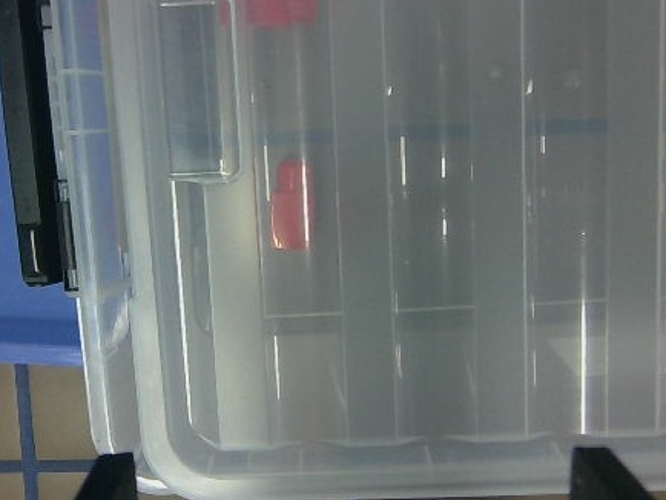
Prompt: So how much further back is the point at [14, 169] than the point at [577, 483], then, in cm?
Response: 18.7cm

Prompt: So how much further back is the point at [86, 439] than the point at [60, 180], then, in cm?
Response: 19.7cm

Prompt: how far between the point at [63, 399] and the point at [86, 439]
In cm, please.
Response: 3.4cm

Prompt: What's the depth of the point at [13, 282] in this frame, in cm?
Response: 49.0cm

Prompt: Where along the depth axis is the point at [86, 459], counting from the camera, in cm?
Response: 51.9cm

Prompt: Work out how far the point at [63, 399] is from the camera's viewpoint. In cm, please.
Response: 50.9cm

